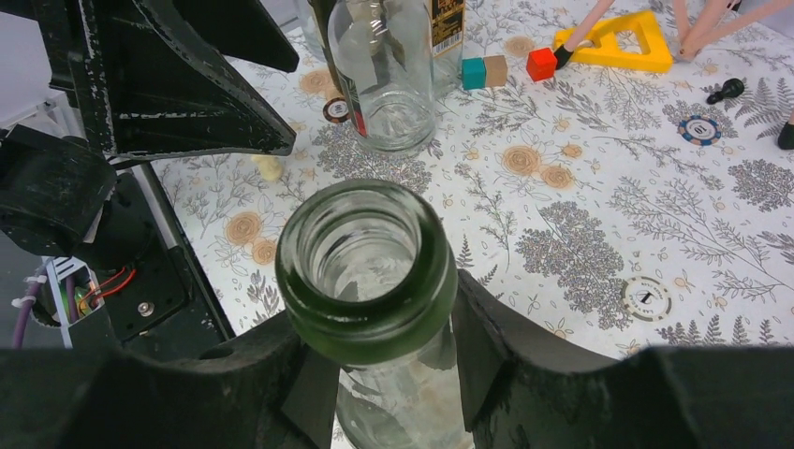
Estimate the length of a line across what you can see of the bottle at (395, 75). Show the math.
Actual size ≈ 8.5 cm
Opposite edges: (339, 78), (431, 74)
Apparent size = √((431 − 339)² + (78 − 74)²) = 92 px
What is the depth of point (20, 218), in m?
0.296
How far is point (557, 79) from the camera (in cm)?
48.1
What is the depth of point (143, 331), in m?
0.377
